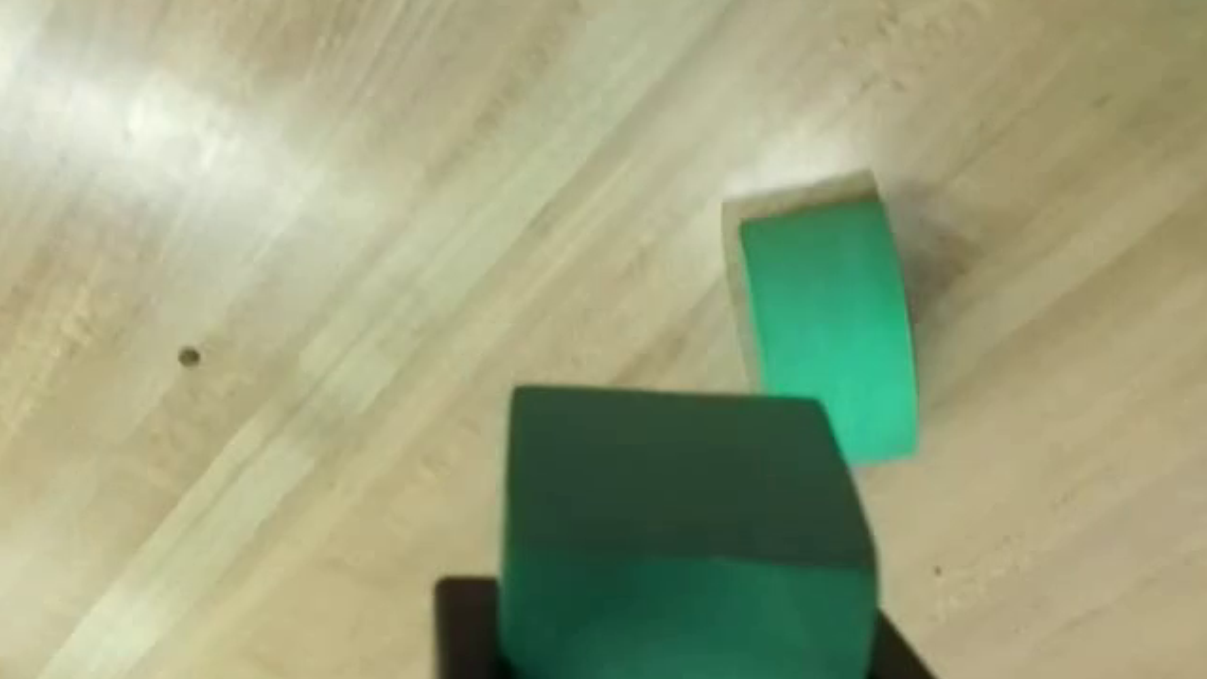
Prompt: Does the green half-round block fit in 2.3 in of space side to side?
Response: Yes.

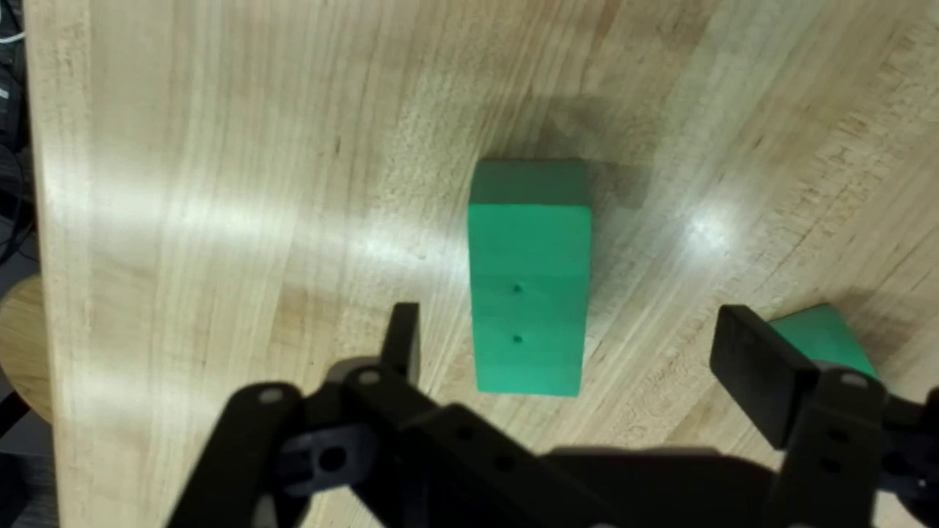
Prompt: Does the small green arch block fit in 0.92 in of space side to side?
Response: No.

